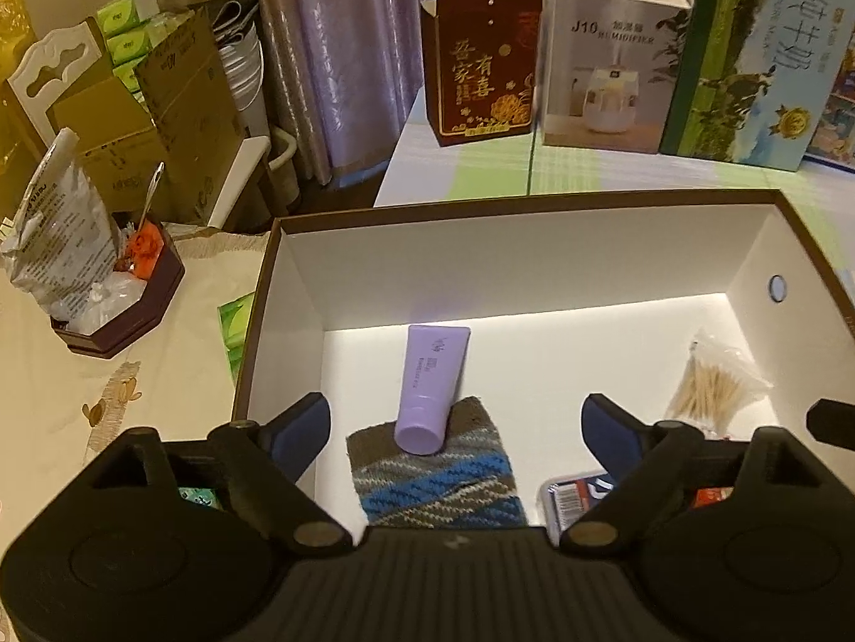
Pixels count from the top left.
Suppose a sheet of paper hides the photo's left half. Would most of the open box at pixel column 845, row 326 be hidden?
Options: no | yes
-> no
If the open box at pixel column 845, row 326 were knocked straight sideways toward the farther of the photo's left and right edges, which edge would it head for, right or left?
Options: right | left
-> left
